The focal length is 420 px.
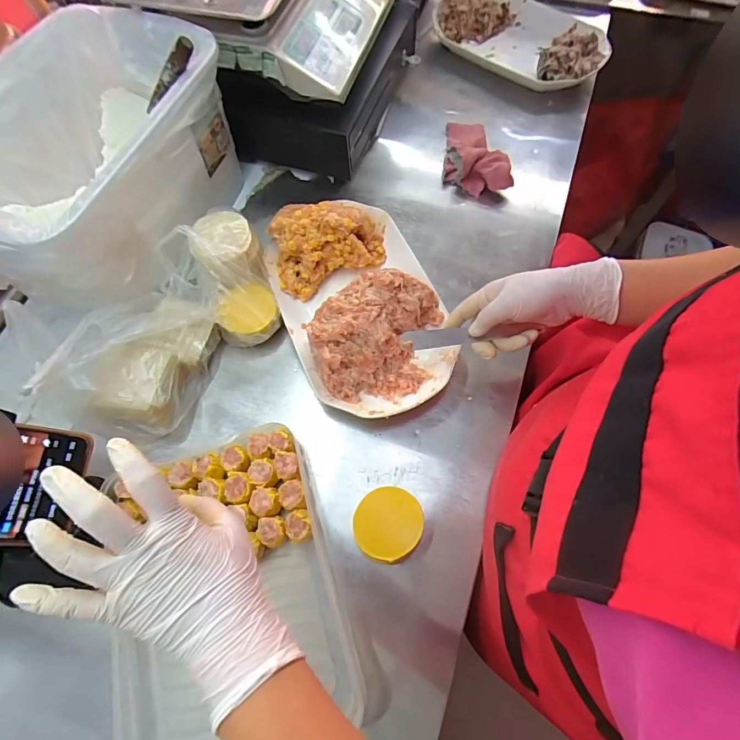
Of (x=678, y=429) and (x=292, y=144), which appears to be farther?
(x=292, y=144)

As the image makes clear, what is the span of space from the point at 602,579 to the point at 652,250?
1598mm

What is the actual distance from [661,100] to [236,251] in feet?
5.435

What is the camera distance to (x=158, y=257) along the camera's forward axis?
533 millimetres

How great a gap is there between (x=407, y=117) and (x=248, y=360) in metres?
0.494

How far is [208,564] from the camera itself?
262 millimetres

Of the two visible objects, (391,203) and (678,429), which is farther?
(391,203)

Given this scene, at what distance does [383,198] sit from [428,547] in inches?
20.27

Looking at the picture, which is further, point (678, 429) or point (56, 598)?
point (56, 598)

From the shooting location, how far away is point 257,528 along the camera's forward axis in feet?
1.457

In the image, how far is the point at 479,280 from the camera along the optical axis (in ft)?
1.983

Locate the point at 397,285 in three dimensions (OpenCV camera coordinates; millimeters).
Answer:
(33, -101, 496)

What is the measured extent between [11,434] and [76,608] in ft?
0.417

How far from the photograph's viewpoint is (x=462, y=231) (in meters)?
0.622

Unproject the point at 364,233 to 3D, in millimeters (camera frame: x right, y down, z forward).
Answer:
(-7, -187, 572)

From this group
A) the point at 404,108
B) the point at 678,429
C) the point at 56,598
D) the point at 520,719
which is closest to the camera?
the point at 678,429

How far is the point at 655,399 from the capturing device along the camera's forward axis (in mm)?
195

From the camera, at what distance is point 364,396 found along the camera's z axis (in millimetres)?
512

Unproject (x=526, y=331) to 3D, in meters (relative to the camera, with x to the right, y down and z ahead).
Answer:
(0.166, -0.040, 0.440)

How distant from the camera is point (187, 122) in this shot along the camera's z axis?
49.1 cm

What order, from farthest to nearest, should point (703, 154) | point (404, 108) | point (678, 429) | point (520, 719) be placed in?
point (703, 154)
point (404, 108)
point (520, 719)
point (678, 429)

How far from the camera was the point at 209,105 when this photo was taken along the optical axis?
0.524 m

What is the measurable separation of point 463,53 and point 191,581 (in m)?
0.982
